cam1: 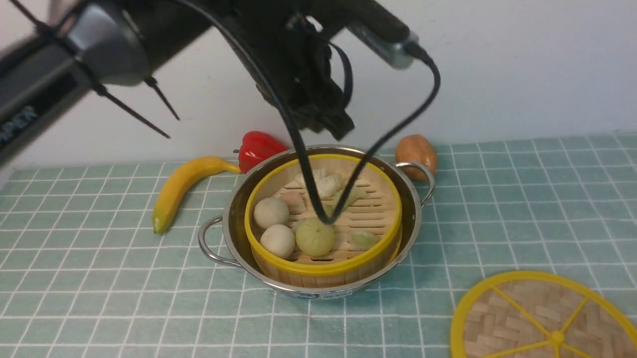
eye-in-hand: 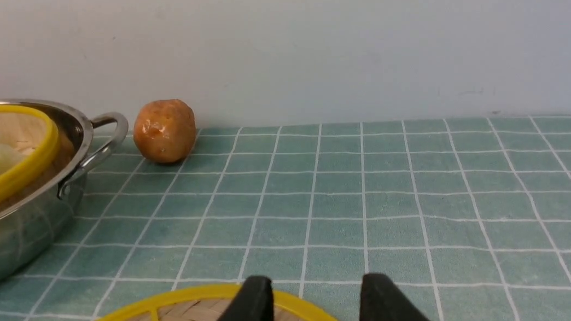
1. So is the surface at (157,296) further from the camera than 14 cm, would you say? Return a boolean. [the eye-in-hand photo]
True
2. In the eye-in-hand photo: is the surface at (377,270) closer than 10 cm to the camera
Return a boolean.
False
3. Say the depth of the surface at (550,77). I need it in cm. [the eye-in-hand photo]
Roughly 49.5 cm from the viewpoint.
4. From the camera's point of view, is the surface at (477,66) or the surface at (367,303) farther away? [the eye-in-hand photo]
It's the surface at (477,66).
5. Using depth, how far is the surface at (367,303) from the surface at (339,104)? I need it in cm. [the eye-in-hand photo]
It's about 44.8 cm.
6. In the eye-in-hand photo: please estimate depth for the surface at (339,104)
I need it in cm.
The depth is 53.7 cm.
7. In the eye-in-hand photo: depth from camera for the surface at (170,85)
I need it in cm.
Approximately 54.9 cm.
